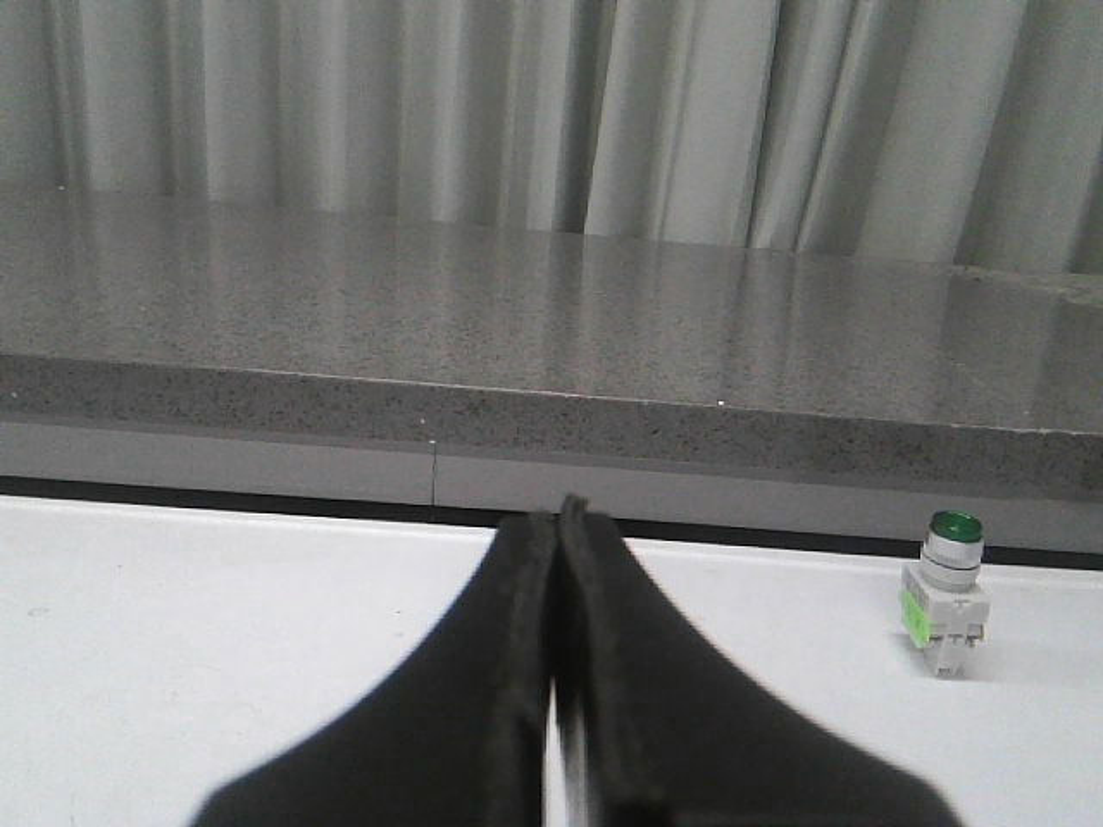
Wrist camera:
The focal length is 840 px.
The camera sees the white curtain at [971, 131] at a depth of 42.8 inches.
